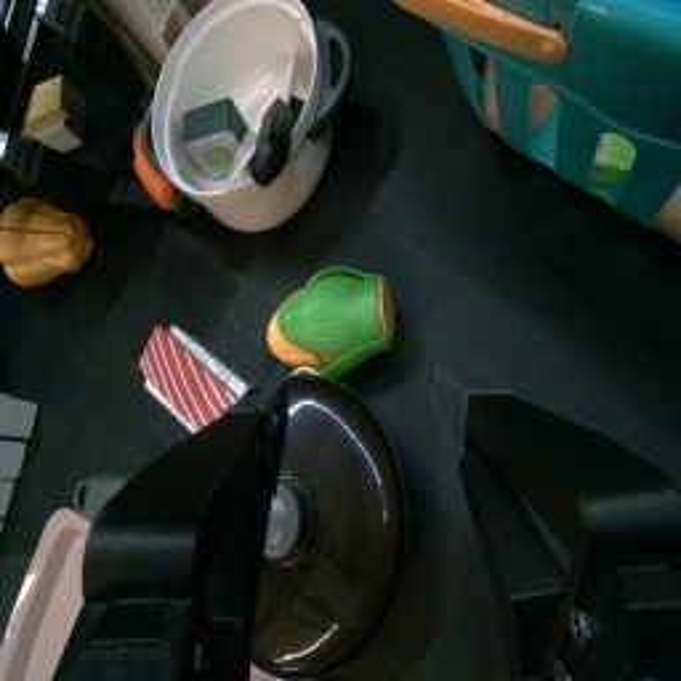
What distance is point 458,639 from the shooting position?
217mm

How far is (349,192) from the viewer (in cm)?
29.7

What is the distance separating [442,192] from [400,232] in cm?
3.4

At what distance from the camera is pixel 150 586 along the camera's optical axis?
70 millimetres

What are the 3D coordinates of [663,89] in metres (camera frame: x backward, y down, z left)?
(-0.136, -0.062, -0.106)

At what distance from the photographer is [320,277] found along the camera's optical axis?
251 mm

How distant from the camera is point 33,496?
32.8cm

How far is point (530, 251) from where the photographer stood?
0.249m

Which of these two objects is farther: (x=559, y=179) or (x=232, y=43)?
(x=232, y=43)

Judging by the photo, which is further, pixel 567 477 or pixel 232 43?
pixel 232 43

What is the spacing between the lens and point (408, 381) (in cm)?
25.5

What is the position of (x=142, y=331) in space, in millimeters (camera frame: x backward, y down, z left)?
(-329, -4, 159)

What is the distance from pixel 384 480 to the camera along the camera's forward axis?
0.676 ft

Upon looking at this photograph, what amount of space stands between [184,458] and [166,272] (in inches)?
10.76

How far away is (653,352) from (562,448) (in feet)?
0.580

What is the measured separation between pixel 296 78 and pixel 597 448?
0.867 ft

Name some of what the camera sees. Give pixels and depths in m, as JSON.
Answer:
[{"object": "striped red block", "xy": [190, 376], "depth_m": 0.269}]

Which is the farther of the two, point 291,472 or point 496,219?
point 496,219
